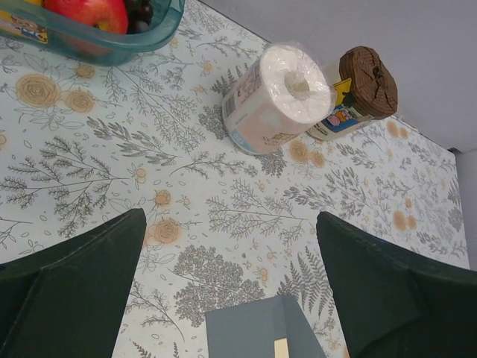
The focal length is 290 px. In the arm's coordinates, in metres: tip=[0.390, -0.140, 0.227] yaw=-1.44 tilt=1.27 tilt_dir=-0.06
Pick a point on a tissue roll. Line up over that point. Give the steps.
Tissue roll: pixel (284, 95)
Going straight down, the gripper lands at: (133, 251)
Offset right in the picture ≈ 0.119 m
Offset up in the picture ≈ 0.170 m
Picture right, in the arm's axes = (cos(yaw), sin(yaw)) = (cos(-1.44), sin(-1.44)) = (0.130, -0.991)
Picture up, in the arm's axes = (-sin(yaw), cos(yaw)) = (0.991, 0.130)
Move = offset right * picture right + offset up * picture up = 0.119 * (0.130, -0.991) + 0.170 * (0.991, 0.130) = (0.184, -0.096) m
Goal = tip + move = (0.390, -0.140) + (0.184, -0.096) = (0.574, -0.236) m
Distance to move = sqrt(0.184^2 + (-0.096)^2) = 0.208 m
Lined up to begin with (within 0.02 m)? 0.208 >= 0.02, so no
